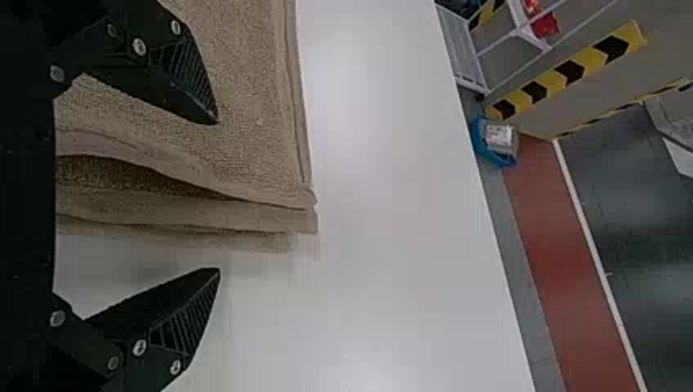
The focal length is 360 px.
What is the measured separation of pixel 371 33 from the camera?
0.38m

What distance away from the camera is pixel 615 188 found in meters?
3.23

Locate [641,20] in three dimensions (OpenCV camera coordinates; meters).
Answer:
(1.297, -0.780, 1.578)

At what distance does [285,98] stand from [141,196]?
0.12m

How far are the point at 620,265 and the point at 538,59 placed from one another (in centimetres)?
184.6

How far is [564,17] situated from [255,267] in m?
2.16

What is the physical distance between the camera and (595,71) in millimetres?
1761

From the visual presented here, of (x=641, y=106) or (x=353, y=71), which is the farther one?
(x=641, y=106)

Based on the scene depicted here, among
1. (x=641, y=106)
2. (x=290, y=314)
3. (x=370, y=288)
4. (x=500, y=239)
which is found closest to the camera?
(x=290, y=314)

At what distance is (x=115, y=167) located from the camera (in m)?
0.19

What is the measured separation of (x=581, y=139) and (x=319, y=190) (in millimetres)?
3554

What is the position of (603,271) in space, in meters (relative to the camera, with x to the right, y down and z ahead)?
(1.787, 0.550, 2.493)

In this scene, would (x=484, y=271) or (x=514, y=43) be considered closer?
(x=484, y=271)

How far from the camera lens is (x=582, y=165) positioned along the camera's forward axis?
293.8 cm

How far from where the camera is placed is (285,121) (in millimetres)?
259

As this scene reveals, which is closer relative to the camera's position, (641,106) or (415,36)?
(415,36)

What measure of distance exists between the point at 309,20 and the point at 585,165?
3.34 metres

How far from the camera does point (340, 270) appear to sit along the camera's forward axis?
264mm

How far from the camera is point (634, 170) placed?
3.80 meters

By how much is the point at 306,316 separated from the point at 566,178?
2930 mm

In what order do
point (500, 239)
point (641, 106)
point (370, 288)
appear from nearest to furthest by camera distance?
point (370, 288)
point (500, 239)
point (641, 106)

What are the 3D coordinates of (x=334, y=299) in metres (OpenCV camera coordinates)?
(-0.013, 0.075, 0.253)

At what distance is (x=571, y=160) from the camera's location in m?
2.83
